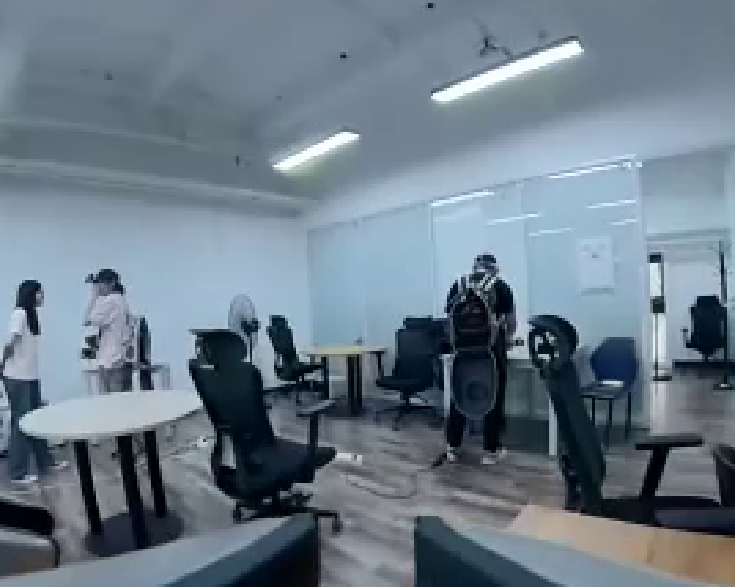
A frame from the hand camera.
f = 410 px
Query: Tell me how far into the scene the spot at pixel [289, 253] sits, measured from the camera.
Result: 580.1 cm, roughly.
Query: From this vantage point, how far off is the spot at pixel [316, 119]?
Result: About 484.7 cm from the camera.
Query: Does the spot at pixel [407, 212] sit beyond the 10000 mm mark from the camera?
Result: nope
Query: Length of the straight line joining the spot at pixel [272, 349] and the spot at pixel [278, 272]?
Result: The distance is about 106.1 cm.
